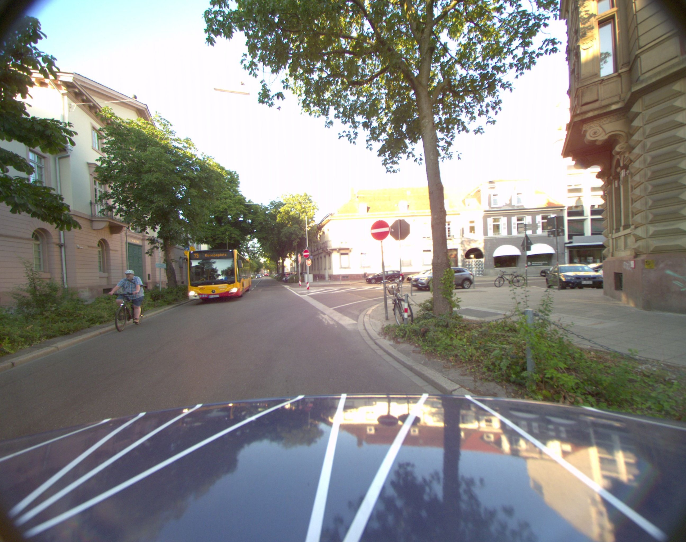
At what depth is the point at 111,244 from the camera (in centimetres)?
1799

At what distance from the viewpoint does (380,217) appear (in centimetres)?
3134

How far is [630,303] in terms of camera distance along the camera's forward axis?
6186mm

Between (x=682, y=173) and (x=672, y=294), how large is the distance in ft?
8.14

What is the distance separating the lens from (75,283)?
1463cm

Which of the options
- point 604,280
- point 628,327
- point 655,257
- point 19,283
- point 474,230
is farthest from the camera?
point 474,230

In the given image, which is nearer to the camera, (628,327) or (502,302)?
(628,327)

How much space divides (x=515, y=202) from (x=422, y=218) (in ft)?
38.2

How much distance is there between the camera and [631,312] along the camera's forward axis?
19.9ft

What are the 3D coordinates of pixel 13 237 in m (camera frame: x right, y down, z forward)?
(-15.95, -1.73, 11.61)

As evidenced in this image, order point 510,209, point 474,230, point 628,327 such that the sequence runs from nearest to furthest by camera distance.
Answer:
1. point 628,327
2. point 510,209
3. point 474,230

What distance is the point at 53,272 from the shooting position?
13854 mm

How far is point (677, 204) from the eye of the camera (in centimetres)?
497

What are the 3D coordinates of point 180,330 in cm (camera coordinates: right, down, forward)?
(-504, 175, 742)

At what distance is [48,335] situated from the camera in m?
6.44

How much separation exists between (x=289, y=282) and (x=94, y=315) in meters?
26.2

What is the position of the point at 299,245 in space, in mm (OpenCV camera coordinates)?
(-6394, -4077, 34521)

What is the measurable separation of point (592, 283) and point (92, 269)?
95.0ft

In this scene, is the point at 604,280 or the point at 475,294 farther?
the point at 475,294

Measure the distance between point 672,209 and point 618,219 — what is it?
2978 millimetres

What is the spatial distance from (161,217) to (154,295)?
16.6 feet

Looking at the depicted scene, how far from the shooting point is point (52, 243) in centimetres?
1382

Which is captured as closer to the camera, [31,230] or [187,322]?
[187,322]
